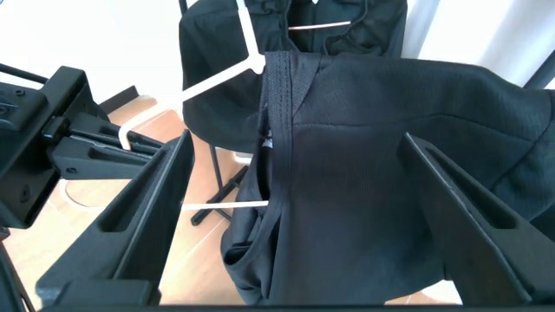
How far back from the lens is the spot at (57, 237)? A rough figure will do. Roughly 109 centimeters from the viewpoint.
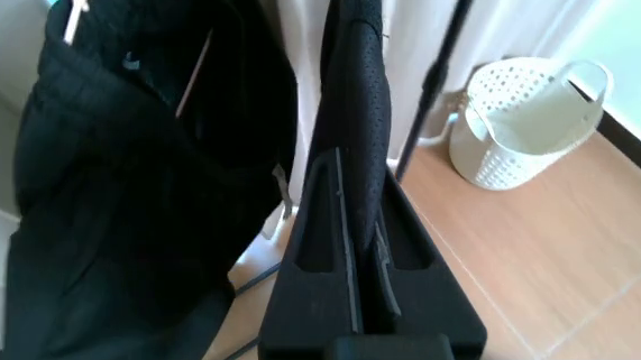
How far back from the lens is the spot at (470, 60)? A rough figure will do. Roughly 100 centimeters from the viewpoint.
